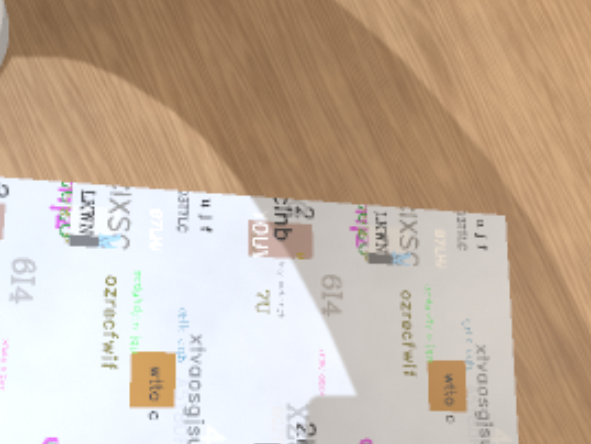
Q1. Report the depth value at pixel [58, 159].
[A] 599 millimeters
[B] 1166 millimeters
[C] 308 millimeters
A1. [C]

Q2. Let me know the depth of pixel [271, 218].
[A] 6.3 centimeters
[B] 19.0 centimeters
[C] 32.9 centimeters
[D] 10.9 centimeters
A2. [C]

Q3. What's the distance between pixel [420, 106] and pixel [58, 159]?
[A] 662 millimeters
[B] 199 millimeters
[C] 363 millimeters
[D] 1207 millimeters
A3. [B]

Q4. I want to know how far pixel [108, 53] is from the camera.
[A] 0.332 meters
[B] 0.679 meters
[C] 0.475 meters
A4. [A]

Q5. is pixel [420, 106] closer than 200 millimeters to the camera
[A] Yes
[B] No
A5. [B]

